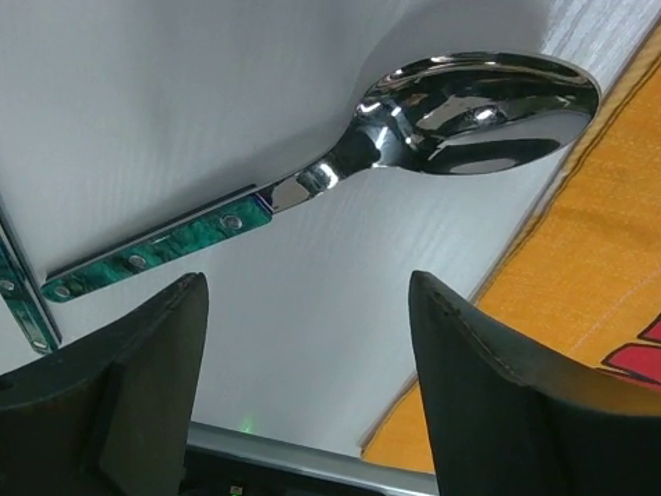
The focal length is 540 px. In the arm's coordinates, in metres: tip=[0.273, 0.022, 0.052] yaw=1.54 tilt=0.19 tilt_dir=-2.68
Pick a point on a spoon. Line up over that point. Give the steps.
Spoon: at (459, 113)
Where the gripper would land: (318, 198)
Offset right in the picture: about 0.037 m
Offset up in the picture: about 0.042 m
Picture right, in the arm's axes = (cos(yaw), sin(yaw)) = (cos(1.54), sin(1.54)) = (0.031, 1.000)
Picture up, in the arm's axes = (-sin(yaw), cos(yaw)) = (-1.000, 0.031)
Move = offset right * picture right + offset up * picture up = 0.037 * (0.031, 1.000) + 0.042 * (-1.000, 0.031) = (-0.041, 0.038) m
New position = tip + move = (0.273, 0.022) + (-0.041, 0.038) = (0.232, 0.060) m
Length of the move = sqrt((-0.041)^2 + 0.038^2) = 0.056 m
Lined up already (within 0.02 m)? 0.056 >= 0.02, so no
